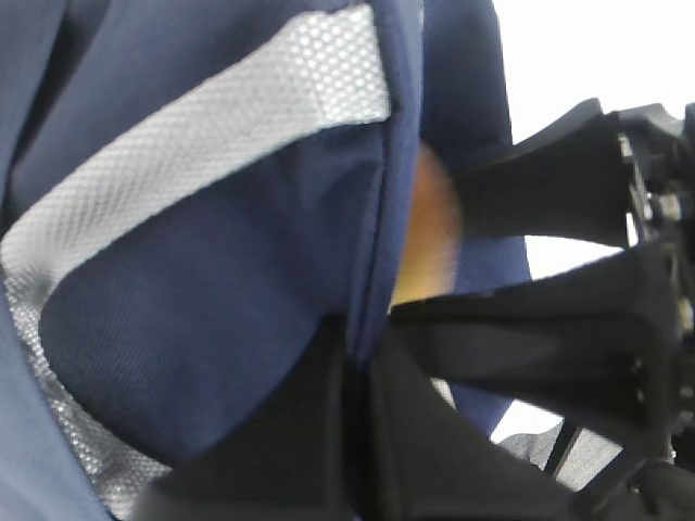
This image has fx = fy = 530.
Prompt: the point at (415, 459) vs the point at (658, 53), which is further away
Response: the point at (658, 53)

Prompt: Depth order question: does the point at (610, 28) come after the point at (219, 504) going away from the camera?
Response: yes

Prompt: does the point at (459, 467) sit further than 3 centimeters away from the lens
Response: yes

